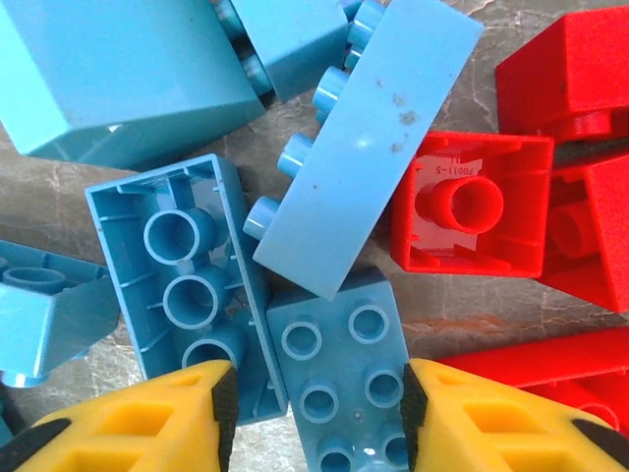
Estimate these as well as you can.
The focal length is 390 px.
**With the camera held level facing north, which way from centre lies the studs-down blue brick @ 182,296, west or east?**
West.

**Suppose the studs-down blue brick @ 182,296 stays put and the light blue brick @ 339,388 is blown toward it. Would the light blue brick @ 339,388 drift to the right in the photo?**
No.

